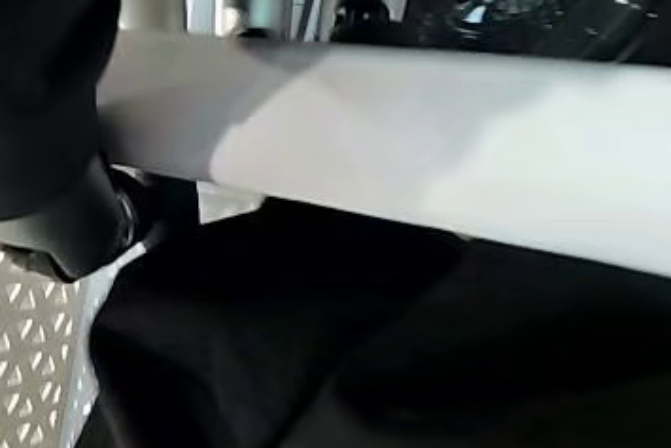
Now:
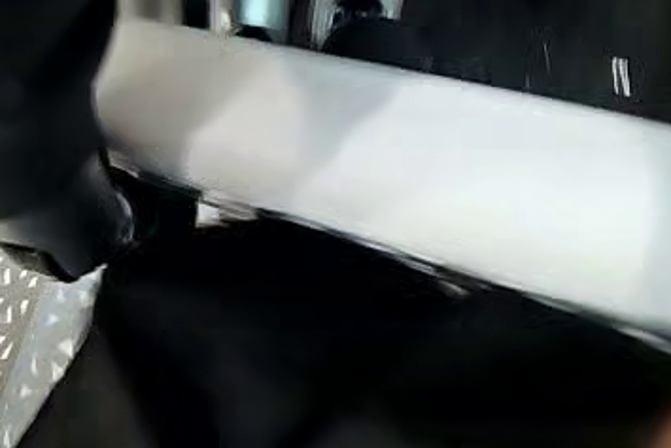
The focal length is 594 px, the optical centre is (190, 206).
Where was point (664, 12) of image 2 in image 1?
out of view
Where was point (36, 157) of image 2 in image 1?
on the gripper
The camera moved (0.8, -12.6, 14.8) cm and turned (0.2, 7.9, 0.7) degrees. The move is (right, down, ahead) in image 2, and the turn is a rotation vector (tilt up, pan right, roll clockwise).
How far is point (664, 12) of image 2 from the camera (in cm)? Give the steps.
Match in image 1: out of view, so can't triangulate
Estimated depth ≈ 40.0 cm
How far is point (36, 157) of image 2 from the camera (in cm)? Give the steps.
Match in image 1: it moves with the camera, so can't triangulate
Estimated depth ≈ 6.8 cm
